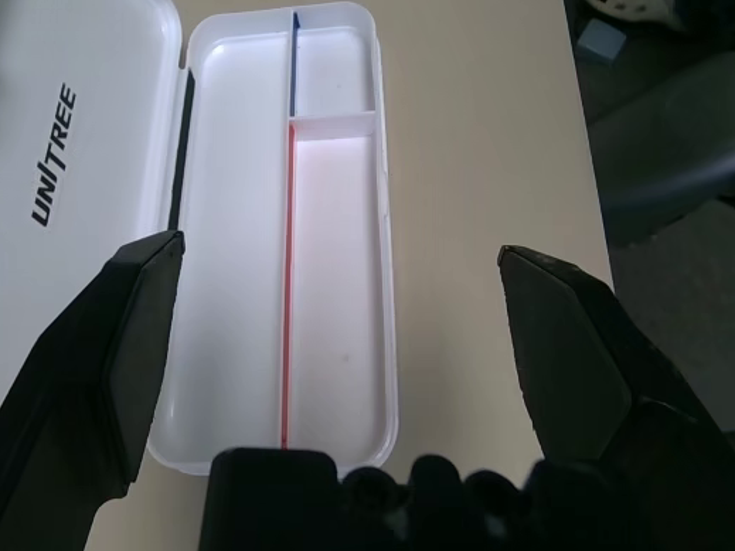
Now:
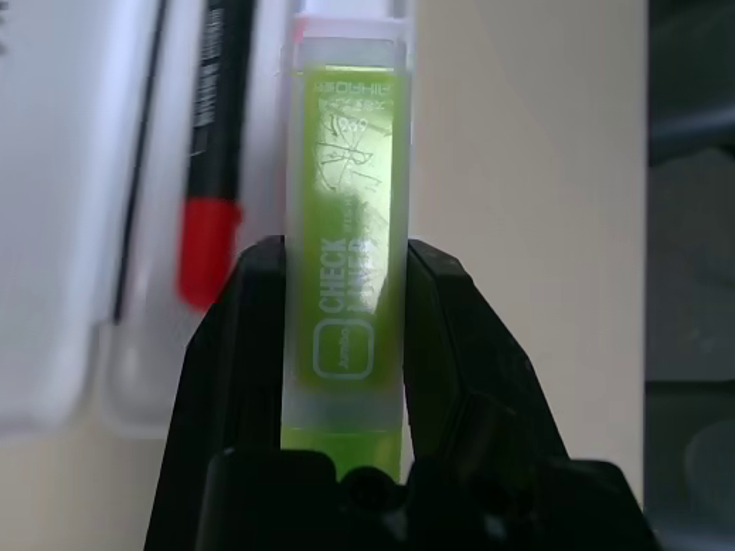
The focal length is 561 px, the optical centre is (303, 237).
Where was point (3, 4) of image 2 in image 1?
[64, 134]
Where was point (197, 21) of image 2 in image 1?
[213, 137]
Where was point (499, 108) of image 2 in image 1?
[464, 170]
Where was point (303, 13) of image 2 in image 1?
[296, 116]
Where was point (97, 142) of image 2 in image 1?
[138, 232]
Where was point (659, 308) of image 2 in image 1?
out of view
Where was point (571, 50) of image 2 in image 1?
[519, 117]
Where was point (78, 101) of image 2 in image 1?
[123, 201]
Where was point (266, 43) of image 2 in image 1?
[269, 144]
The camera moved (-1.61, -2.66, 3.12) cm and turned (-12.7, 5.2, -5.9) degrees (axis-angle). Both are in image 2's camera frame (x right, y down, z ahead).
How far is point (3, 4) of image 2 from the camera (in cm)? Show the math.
Same point in image 1: (64, 134)
Lens distortion: small
Corrected for the turn = (64, 134) rotated by (12.7, -5.2, 5.9) degrees = (0, -41)
Disparity in y = -41 − 4 = -45 px
Pixels from centre = -41 − 237 = -278 px
Depth = (focal length × move down − pixels from centre × move ahead) ÷ disparity = (561 × (-2.66) − (-278) × 3.12) ÷ (-45) = (-1492.26 − (-867.36)) ÷ (-45) = -624.9 ÷ (-45) = 13.9 cm
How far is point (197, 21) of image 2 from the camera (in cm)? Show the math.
Same point in image 1: (213, 137)
Lens distortion: small
Corrected for the turn = (213, 137) rotated by (12.7, -5.2, 5.9) degrees = (170, -15)
Disparity in y = -15 − 21 = -36 px
Pixels from centre = -15 − 237 = -252 px
Depth = (focal length × move down − pixels from centre × move ahead) ÷ disparity = (561 × (-2.66) − (-252) × 3.12) ÷ (-36) = (-1492.26 − (-786.24)) ÷ (-36) = -706.02 ÷ (-36) = 19.6 cm
